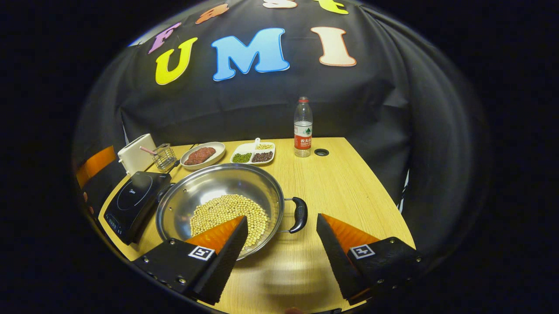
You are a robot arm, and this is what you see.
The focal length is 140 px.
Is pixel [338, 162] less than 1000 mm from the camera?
yes
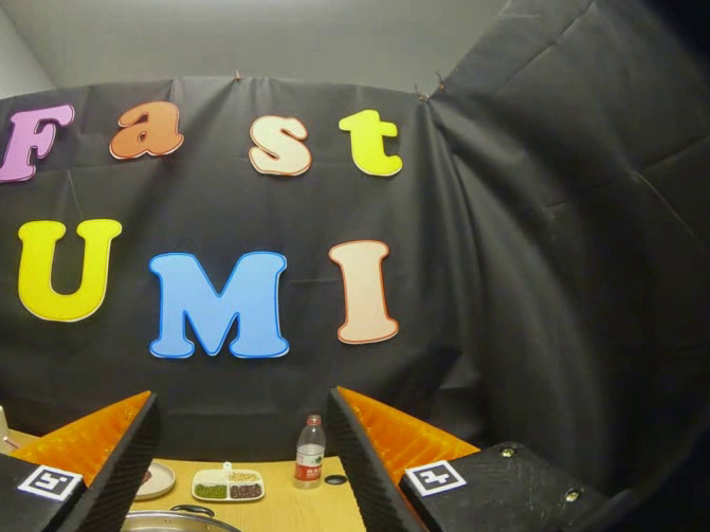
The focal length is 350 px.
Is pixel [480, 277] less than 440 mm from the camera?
no
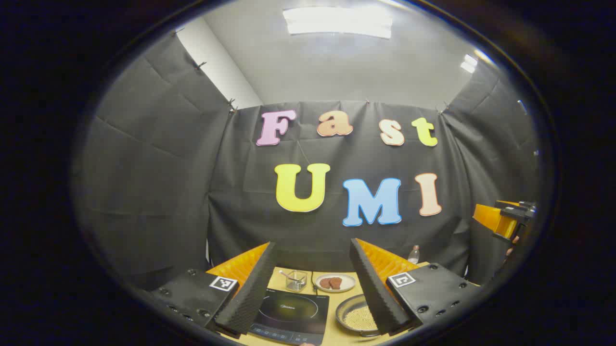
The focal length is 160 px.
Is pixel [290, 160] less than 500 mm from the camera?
no
